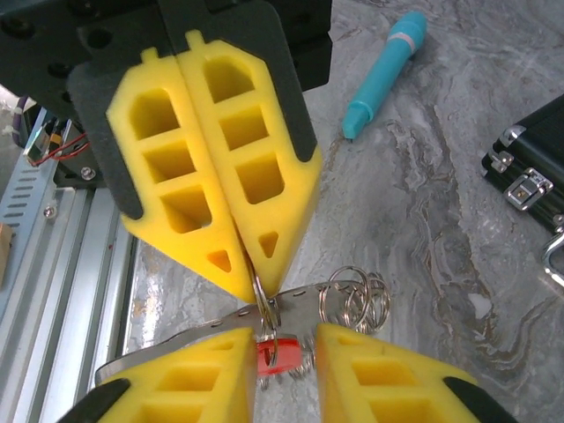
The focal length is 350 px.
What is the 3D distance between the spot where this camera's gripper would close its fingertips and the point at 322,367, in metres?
0.02

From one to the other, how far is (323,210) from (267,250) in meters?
0.25

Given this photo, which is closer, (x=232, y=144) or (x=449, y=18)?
(x=232, y=144)

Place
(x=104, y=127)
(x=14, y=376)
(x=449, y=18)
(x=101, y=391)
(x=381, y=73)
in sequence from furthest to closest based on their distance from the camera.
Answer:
(x=449, y=18) > (x=381, y=73) > (x=14, y=376) > (x=104, y=127) > (x=101, y=391)

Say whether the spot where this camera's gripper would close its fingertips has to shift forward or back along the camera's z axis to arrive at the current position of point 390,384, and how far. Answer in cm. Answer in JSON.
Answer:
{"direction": "back", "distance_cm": 2.1}

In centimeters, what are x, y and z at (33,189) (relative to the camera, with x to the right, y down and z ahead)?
(-25.1, -2.2, 34.2)

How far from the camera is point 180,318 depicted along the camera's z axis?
0.912ft

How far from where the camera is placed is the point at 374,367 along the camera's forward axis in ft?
0.23

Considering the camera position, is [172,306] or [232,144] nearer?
[232,144]

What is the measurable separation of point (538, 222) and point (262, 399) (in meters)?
0.30

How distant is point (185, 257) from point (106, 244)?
26.9 centimetres

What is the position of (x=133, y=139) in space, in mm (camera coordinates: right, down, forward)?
(-35, -17, 81)

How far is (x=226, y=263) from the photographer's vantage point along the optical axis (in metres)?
0.09

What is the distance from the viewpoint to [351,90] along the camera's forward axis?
43.6 cm

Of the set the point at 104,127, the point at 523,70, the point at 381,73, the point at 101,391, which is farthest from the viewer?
the point at 523,70

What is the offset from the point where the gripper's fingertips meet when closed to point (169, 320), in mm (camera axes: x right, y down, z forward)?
(-93, 52, 184)

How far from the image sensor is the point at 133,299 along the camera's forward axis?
0.29 meters

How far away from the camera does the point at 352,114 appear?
0.38 metres

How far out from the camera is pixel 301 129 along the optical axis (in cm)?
8.4

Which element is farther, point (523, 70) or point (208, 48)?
point (523, 70)

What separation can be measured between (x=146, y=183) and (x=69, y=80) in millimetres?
31

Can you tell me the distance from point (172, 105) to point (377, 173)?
0.31 meters

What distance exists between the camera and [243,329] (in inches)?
3.43

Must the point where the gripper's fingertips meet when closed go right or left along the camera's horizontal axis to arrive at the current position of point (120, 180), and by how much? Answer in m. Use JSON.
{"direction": "left", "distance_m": 0.040}

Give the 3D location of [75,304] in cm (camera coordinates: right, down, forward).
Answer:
(-17.3, 7.7, 28.3)

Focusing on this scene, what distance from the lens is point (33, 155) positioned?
346mm

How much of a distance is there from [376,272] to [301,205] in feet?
0.78
